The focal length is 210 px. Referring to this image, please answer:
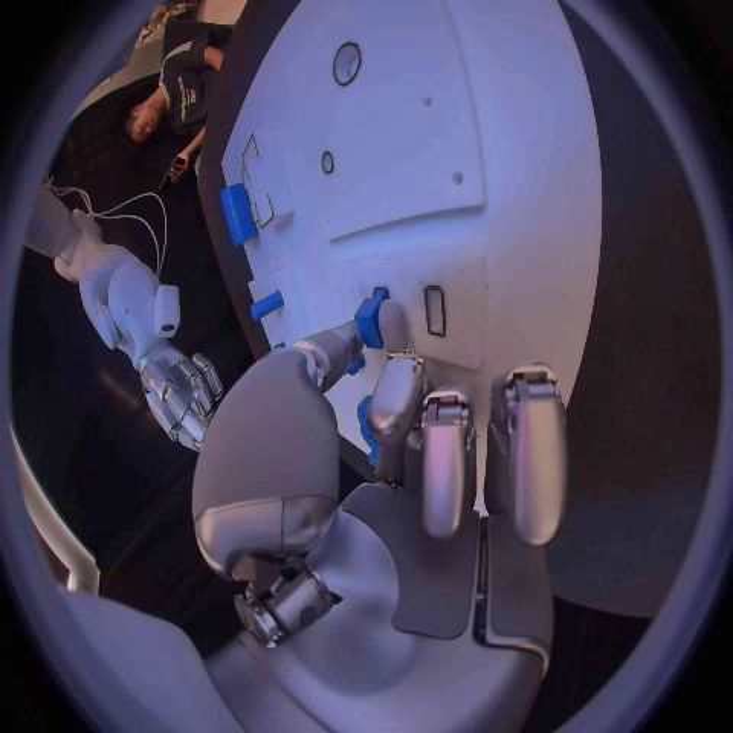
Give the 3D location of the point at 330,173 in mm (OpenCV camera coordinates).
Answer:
(-25, -96, 105)

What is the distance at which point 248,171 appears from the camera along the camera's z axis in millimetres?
146

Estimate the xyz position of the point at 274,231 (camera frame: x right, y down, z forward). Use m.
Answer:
(-0.103, -0.116, 0.189)

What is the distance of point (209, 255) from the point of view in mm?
743

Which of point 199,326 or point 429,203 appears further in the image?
point 199,326

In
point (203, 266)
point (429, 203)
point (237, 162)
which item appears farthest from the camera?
point (203, 266)

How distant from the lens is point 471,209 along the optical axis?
0.247 ft

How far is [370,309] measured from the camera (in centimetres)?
12.0

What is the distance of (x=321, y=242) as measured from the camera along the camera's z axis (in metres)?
0.150

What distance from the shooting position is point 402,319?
0.120 meters

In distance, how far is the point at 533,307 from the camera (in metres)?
0.075

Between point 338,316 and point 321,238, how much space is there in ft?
0.177

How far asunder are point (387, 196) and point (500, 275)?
64mm

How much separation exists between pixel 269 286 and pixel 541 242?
0.854 feet

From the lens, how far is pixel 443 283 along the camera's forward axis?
9.7 cm

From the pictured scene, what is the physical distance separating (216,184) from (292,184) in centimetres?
30.8

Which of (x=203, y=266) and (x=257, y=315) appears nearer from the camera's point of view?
(x=257, y=315)

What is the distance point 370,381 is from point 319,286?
8.3cm

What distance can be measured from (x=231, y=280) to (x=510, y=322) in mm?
541

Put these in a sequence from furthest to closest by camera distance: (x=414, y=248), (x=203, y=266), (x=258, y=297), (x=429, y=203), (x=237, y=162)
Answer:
1. (x=203, y=266)
2. (x=258, y=297)
3. (x=237, y=162)
4. (x=414, y=248)
5. (x=429, y=203)

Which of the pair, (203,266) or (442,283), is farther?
(203,266)

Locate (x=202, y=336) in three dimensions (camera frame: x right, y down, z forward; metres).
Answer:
(-0.808, -0.117, 0.795)

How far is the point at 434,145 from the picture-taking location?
0.067 metres
